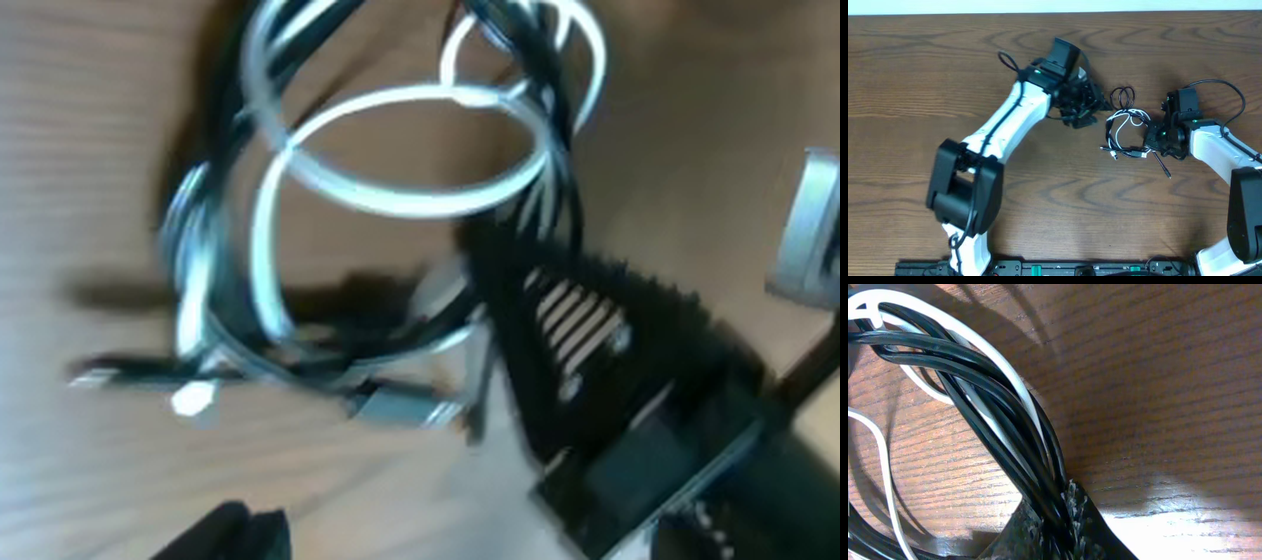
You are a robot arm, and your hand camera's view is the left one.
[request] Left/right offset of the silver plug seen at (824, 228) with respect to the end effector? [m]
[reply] right 0.094 m
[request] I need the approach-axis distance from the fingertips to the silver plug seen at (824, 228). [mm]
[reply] 119 mm
